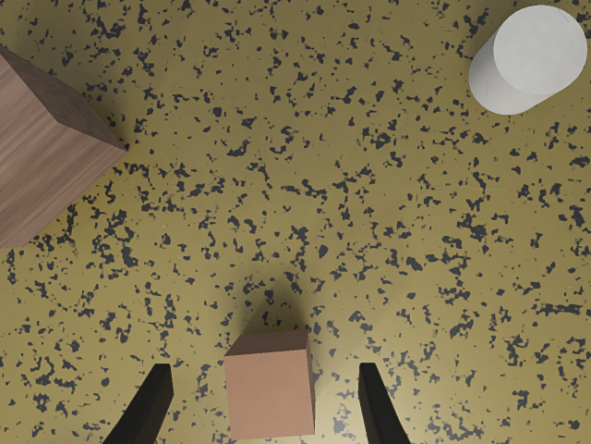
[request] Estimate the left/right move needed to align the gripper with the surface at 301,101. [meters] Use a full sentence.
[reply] To be in line with the surface at 301,101, the fingertips should slide 0.013 m to the right.
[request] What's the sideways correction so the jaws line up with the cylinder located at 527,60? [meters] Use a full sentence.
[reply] The lateral shift required before the jaws line up with the cylinder located at 527,60 is 0.116 m to the right.
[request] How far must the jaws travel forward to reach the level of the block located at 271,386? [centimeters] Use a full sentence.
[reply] Looking down the gripper's axis, the fingertips are behind the block located at 271,386 by 3.7 cm.
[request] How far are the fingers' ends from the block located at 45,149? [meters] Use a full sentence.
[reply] The straight-line distance between the gripper tips and the block located at 45,149 is 0.134 m.
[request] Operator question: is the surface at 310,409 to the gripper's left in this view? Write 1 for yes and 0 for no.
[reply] 0
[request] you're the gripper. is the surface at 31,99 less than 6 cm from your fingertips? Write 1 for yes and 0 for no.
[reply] 0
